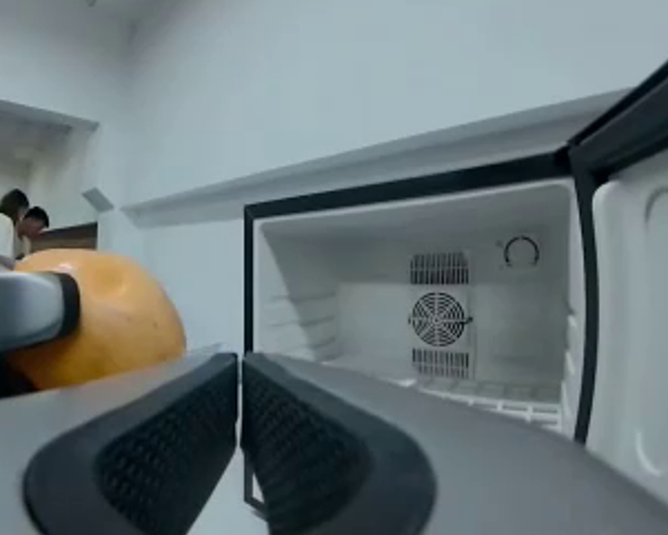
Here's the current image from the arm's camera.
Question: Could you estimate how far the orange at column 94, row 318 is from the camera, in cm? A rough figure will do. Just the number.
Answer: 10

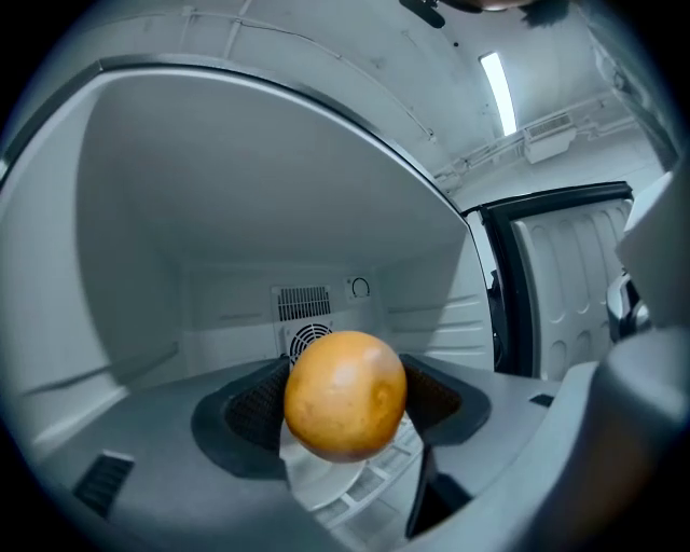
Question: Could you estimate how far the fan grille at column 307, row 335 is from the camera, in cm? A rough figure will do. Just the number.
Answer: 23

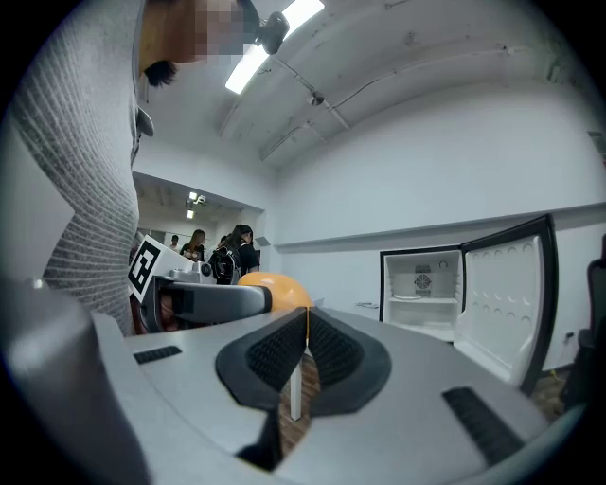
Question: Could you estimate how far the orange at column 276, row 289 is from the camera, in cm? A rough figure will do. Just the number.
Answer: 11

